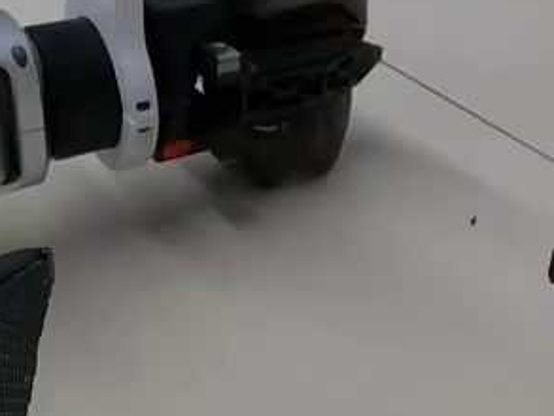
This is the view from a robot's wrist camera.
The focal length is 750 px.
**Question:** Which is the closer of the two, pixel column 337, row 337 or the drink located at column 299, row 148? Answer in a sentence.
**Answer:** Of pixel column 337, row 337 and the drink located at column 299, row 148, the one in front from the camera's view is pixel column 337, row 337.

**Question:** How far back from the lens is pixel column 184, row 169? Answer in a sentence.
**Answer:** The distance from the camera to pixel column 184, row 169 is 31.1 centimeters.

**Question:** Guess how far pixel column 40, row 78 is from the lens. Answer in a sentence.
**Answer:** Pixel column 40, row 78 appears at a camera distance of 22.5 centimeters.

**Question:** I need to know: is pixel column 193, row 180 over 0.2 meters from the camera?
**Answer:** Yes

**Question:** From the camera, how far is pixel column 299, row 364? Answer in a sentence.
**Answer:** The estimated depth of pixel column 299, row 364 from the camera is 23.5 centimeters.

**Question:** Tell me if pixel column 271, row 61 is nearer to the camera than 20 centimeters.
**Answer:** No

